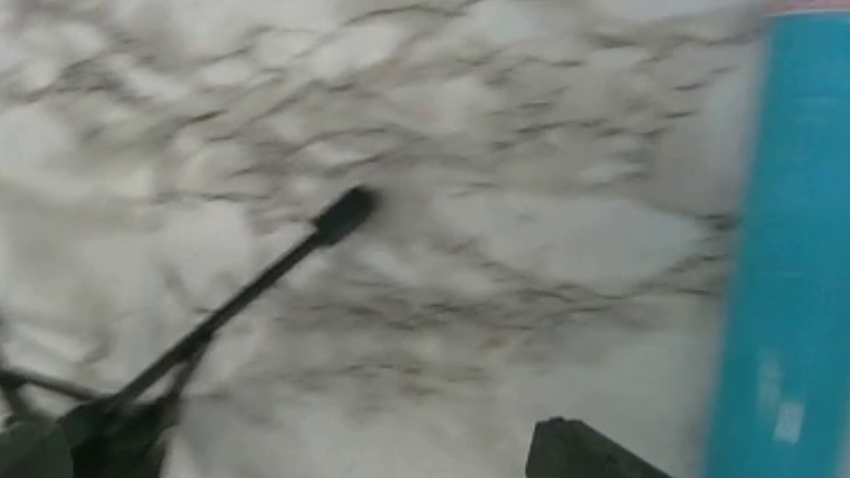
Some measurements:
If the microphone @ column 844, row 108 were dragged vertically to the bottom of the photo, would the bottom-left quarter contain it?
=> No.
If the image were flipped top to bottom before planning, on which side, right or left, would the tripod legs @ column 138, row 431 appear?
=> Left.
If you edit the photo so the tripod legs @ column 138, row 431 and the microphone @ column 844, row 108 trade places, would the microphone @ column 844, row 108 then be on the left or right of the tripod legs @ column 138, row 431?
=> Left.
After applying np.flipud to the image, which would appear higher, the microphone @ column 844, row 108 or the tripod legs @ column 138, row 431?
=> The tripod legs.
